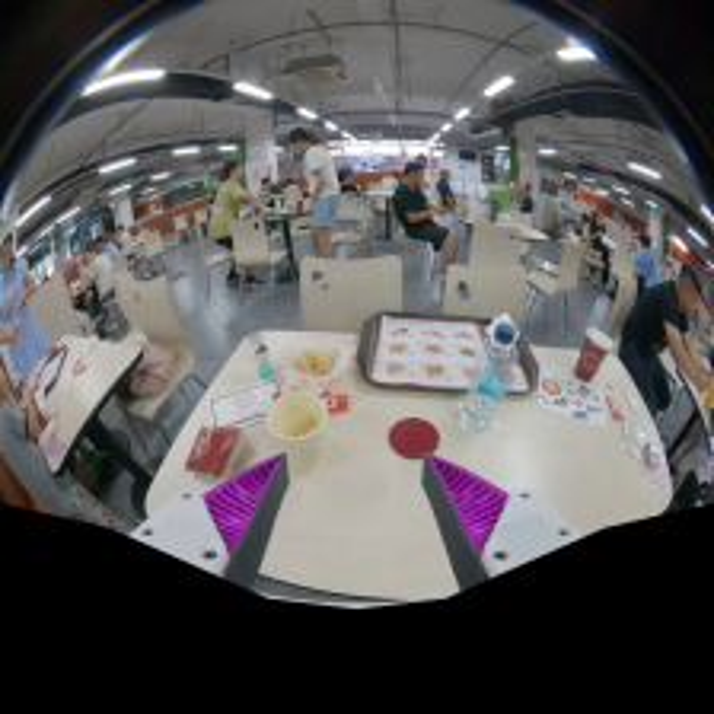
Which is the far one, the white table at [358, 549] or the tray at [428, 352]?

tray

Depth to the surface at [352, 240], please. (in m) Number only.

2.798

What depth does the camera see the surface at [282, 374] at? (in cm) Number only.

55.6

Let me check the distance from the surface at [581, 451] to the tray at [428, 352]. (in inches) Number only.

17.0

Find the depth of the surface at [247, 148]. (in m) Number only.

5.153

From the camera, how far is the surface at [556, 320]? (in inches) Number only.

88.7

